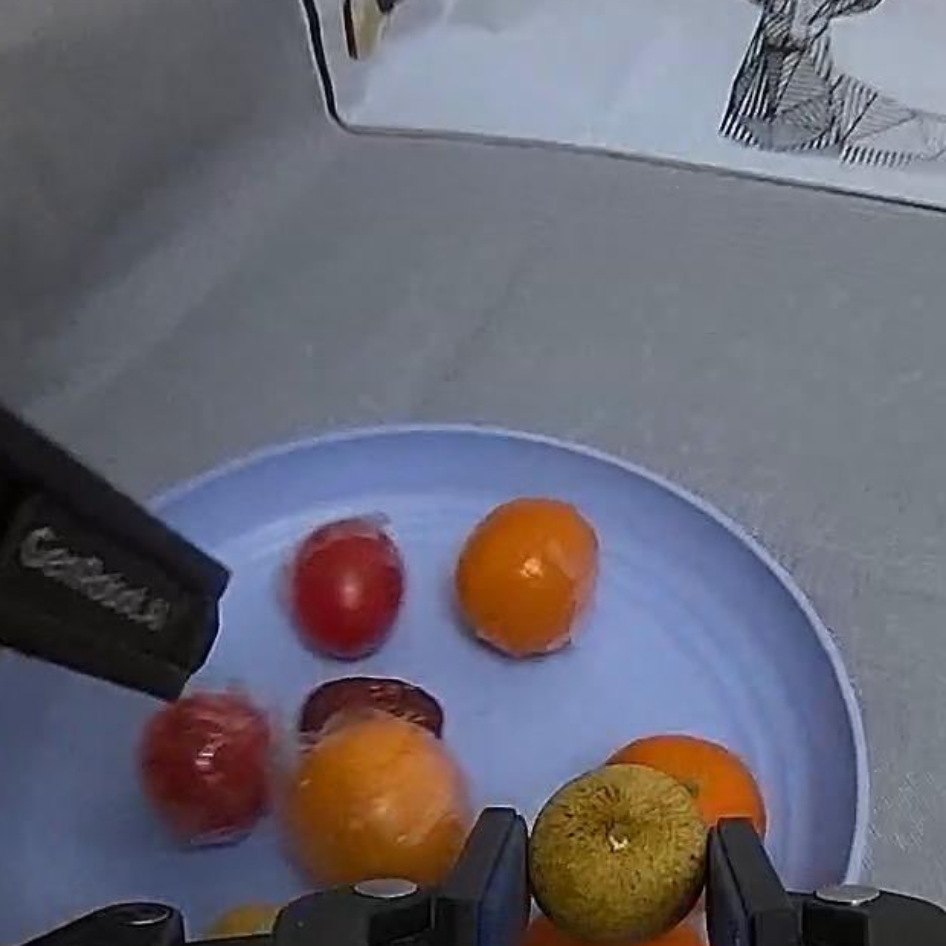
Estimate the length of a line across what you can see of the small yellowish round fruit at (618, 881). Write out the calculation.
Actual size ≈ 2.2 cm
Opposite edges: (618, 765), (618, 945)
Apparent size = 945 - 765 = 180 px
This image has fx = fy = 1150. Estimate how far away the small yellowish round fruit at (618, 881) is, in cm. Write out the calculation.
Depth = focal length · actual size / apparent size = 1150 · 2.2 / 180 = 14.1 cm
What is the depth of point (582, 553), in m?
0.271
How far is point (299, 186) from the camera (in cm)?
45.1
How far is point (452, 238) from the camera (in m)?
0.424
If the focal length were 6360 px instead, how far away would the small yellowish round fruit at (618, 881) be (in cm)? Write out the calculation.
Depth = focal length · actual size / apparent size = 6360 · 2.2 / 180 = 77.7 cm
